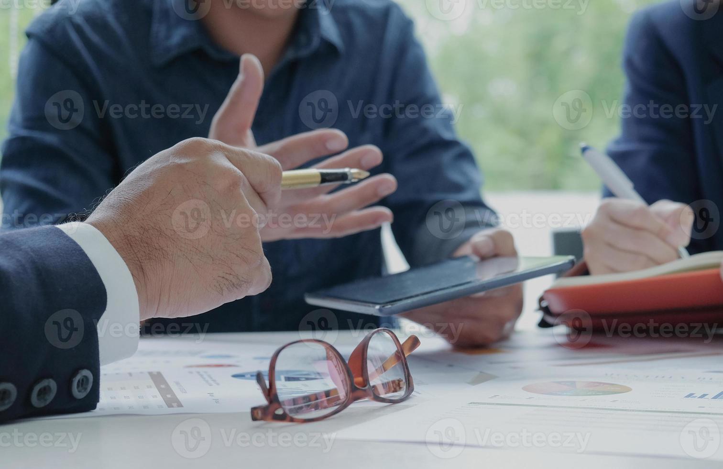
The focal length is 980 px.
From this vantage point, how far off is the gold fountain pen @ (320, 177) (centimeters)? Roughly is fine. I'd say 75cm.
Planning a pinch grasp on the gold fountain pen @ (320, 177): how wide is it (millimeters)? Best guess: 12mm.
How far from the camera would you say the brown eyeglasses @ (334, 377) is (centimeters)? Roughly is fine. Roughly 62cm from the viewpoint.
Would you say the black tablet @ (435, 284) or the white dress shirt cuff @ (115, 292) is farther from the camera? The black tablet is farther.
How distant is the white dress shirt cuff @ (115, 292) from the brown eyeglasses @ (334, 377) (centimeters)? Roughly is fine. About 15cm, straight-line.
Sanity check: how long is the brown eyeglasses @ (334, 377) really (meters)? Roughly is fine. Roughly 0.11m.
